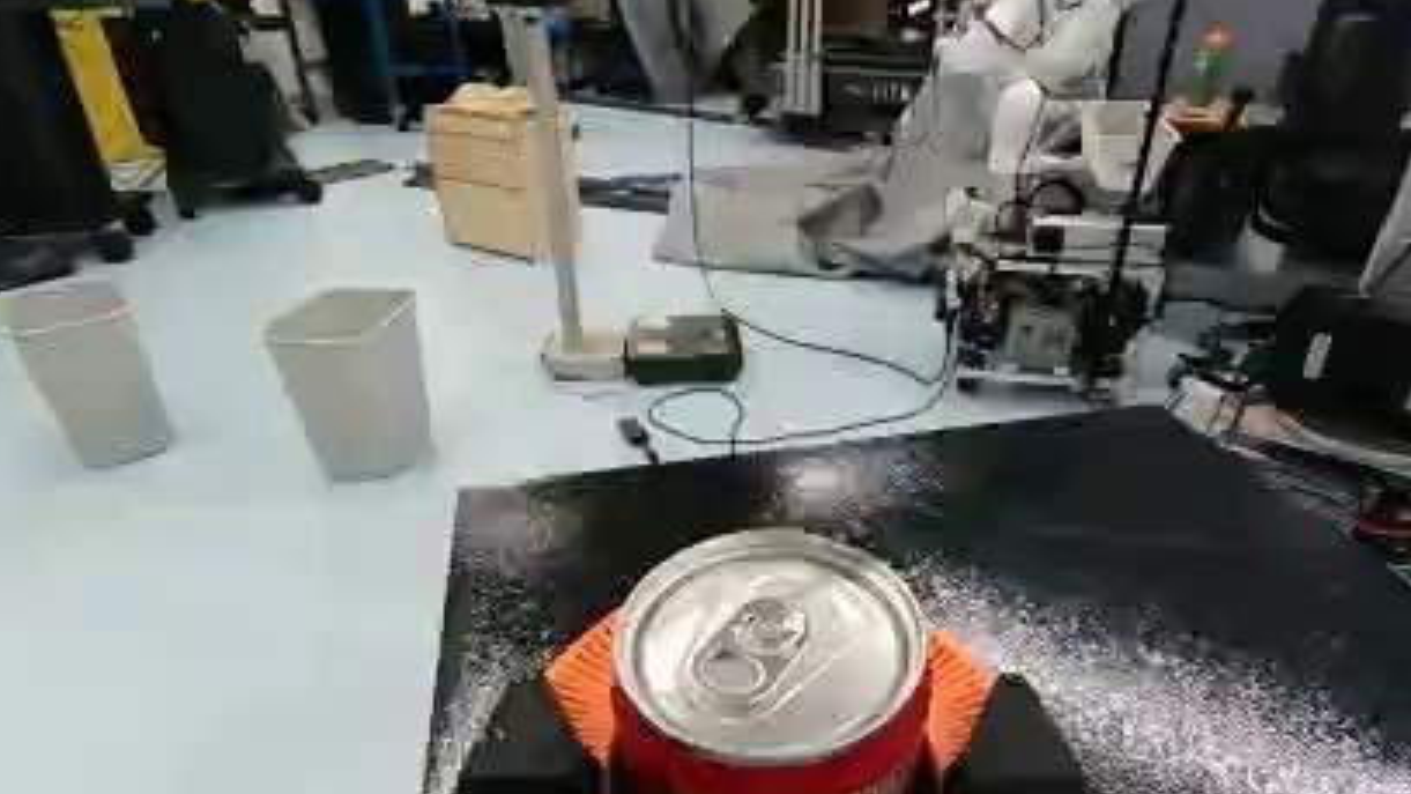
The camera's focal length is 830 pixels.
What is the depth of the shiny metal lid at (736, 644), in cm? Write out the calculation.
True size ≈ 5.6 cm
Endpoints: (615, 644), (923, 644)
Apparent size = 923 − 615 = 308 px
Distance from the camera = focal length × true size / apparent size = 830 × 5.6 / 308 = 15.1 cm
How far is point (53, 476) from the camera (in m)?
2.013
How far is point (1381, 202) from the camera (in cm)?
219.3
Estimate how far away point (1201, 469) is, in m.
0.508
